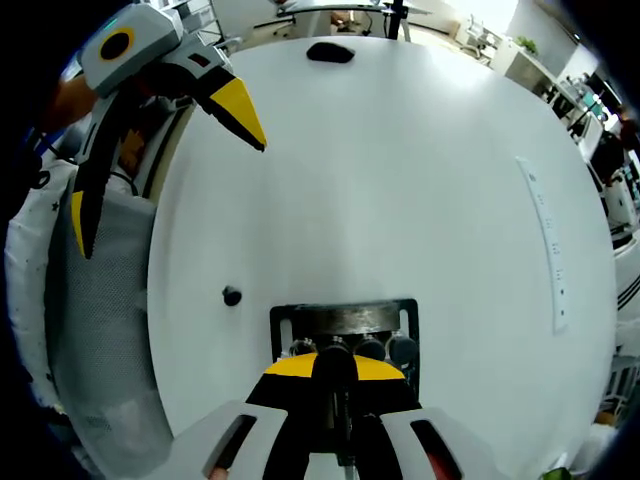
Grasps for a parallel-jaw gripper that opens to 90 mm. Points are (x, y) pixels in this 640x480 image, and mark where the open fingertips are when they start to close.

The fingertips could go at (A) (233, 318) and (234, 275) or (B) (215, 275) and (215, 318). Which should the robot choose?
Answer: A

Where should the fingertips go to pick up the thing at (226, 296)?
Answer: [[233, 316], [235, 276]]

